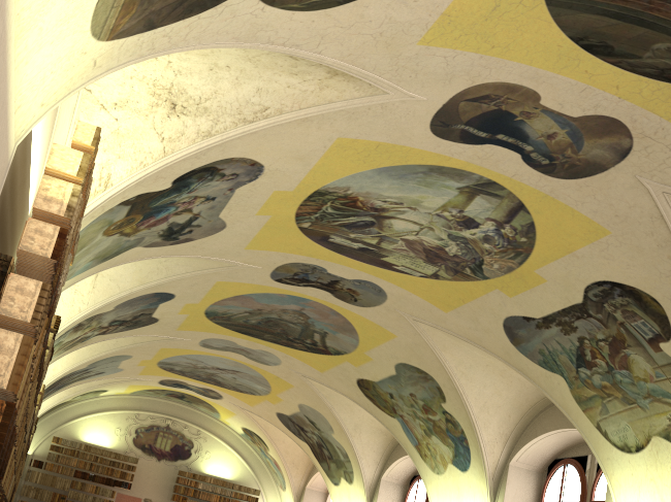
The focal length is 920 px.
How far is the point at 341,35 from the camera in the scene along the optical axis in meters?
9.59

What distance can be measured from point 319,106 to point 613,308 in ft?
20.9

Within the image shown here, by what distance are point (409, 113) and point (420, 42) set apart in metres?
1.77

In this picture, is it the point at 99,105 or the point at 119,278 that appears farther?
the point at 119,278

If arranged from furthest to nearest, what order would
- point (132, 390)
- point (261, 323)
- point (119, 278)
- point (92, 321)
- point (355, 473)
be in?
point (132, 390) → point (355, 473) → point (261, 323) → point (92, 321) → point (119, 278)

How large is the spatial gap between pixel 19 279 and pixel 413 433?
701 inches

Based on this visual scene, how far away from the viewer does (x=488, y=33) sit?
989cm

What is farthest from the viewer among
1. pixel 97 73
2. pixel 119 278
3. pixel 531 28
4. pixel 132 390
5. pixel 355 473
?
pixel 132 390

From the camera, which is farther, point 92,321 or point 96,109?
point 92,321

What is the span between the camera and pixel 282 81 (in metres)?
10.9

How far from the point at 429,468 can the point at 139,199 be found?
1393 cm

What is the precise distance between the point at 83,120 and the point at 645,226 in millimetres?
7624

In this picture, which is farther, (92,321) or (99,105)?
(92,321)

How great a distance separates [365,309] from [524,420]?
4.59 meters

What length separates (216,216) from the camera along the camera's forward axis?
1496 cm

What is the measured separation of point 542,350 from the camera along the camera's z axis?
56.1 ft

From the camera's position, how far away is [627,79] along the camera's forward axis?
1043cm

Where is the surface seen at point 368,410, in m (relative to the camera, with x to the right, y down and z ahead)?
(0.90, 4.44, 25.32)

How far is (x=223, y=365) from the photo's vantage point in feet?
93.2

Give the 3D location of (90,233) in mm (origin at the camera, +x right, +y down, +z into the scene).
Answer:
(-3435, -249, 12673)

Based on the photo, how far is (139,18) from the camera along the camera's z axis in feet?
23.9

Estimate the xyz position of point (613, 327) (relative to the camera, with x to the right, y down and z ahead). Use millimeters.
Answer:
(4509, 1252, 15161)

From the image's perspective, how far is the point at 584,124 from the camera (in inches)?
449
